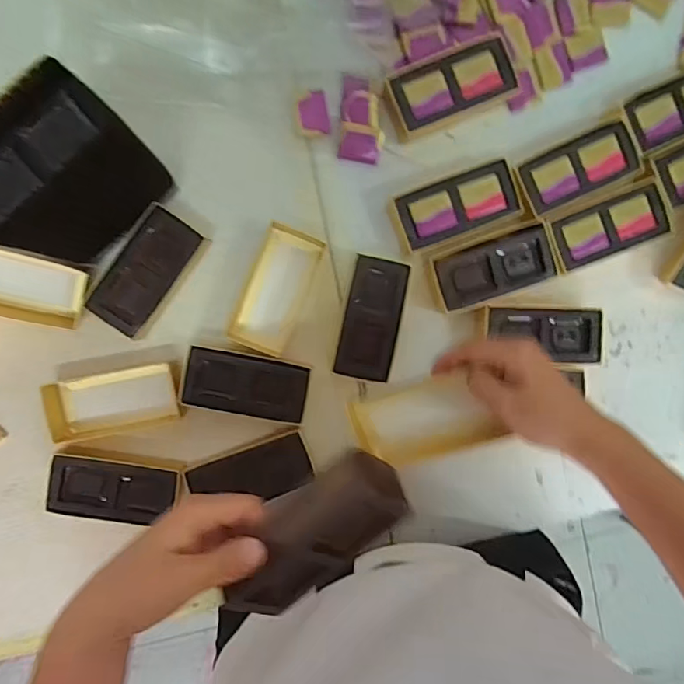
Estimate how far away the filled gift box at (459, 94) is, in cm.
44.6
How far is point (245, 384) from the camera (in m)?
0.43
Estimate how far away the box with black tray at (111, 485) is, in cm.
45.3
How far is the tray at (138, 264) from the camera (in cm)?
43.9
